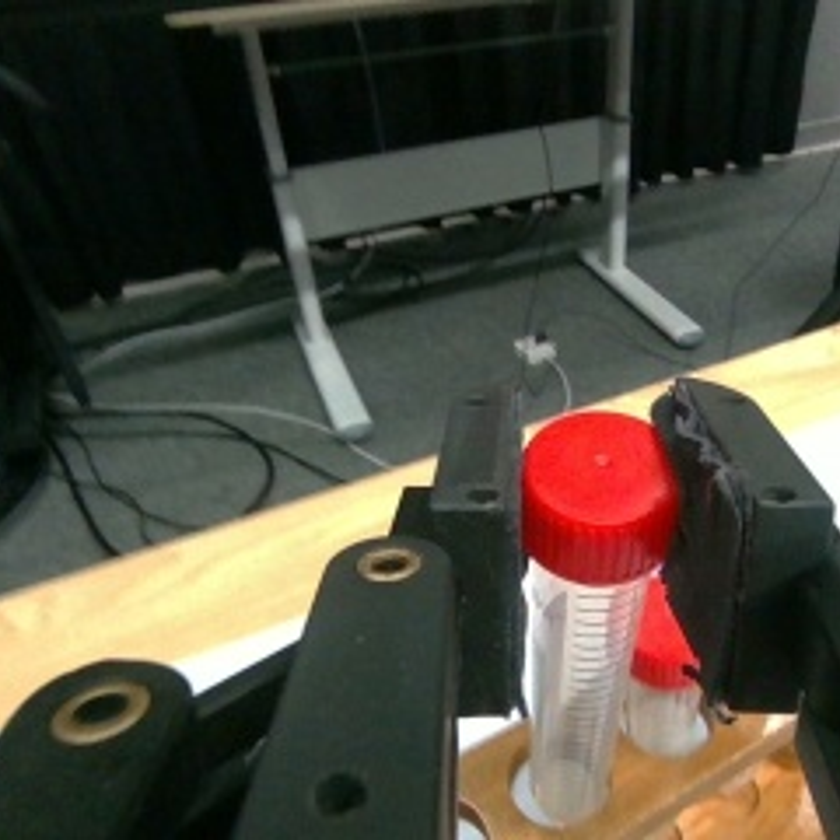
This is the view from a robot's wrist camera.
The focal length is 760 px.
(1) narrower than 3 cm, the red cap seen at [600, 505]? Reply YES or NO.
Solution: YES
